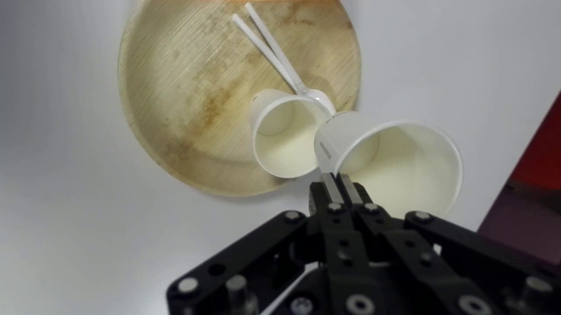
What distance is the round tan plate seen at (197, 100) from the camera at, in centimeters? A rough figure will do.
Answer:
About 33 centimeters
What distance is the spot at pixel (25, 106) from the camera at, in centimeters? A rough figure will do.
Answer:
About 32 centimeters
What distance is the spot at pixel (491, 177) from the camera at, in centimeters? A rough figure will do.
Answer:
About 51 centimeters
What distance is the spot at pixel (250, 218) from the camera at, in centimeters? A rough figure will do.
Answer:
About 43 centimeters
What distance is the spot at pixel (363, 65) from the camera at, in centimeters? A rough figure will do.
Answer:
About 39 centimeters
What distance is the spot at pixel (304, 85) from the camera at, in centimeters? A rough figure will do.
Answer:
About 35 centimeters
